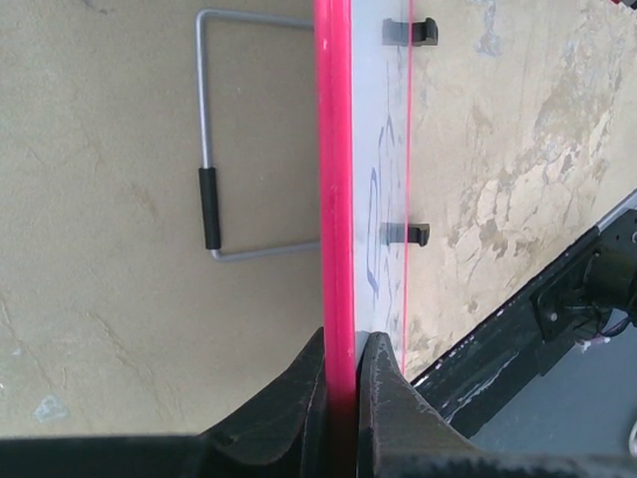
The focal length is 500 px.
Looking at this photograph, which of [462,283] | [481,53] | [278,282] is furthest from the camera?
[462,283]

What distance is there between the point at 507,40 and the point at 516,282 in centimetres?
23.7

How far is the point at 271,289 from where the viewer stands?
365mm

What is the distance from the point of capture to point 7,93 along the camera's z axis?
27.0 cm

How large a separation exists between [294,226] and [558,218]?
0.317 meters

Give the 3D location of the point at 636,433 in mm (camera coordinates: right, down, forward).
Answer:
(488, 298, 702)

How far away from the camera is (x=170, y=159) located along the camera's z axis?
1.027 ft

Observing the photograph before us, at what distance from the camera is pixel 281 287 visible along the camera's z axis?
1.208ft

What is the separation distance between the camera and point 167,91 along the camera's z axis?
0.304 meters

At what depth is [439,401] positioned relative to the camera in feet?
1.558

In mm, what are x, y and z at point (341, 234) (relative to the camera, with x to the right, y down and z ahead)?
(4, -1, 91)

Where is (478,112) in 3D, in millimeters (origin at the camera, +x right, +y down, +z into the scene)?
(140, -110, 427)

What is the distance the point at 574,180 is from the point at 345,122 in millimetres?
512

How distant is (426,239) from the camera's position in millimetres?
404

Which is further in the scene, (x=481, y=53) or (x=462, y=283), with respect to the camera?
(x=462, y=283)

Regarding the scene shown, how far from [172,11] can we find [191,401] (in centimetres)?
24.7

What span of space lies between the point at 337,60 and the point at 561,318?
0.554 meters

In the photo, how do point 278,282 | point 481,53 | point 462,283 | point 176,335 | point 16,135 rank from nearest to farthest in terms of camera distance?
1. point 16,135
2. point 176,335
3. point 278,282
4. point 481,53
5. point 462,283

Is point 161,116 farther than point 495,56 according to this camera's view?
No

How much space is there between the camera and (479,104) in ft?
1.395

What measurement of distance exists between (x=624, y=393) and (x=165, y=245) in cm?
68.3

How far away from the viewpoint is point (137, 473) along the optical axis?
0.033m

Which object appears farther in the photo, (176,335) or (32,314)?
(176,335)
